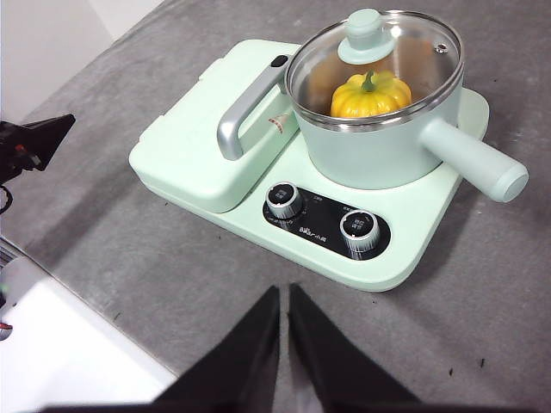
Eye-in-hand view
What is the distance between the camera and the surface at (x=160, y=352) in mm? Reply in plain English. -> Along the camera's viewing axis, the surface at (x=160, y=352) is 400 mm out.
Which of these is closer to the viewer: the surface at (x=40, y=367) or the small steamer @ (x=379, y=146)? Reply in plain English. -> Between the surface at (x=40, y=367) and the small steamer @ (x=379, y=146), the one that comes first in depth is the small steamer @ (x=379, y=146).
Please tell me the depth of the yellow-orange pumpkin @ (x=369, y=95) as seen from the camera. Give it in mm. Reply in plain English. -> Along the camera's viewing axis, the yellow-orange pumpkin @ (x=369, y=95) is 384 mm out.
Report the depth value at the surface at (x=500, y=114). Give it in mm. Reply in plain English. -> Looking through the camera, the surface at (x=500, y=114) is about 456 mm away.
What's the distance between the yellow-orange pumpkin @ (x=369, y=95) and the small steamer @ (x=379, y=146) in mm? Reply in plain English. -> A string stretched from the yellow-orange pumpkin @ (x=369, y=95) to the small steamer @ (x=379, y=146) would measure 81 mm.
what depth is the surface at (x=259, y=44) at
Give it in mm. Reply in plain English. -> In camera coordinates, the surface at (x=259, y=44) has a depth of 536 mm.
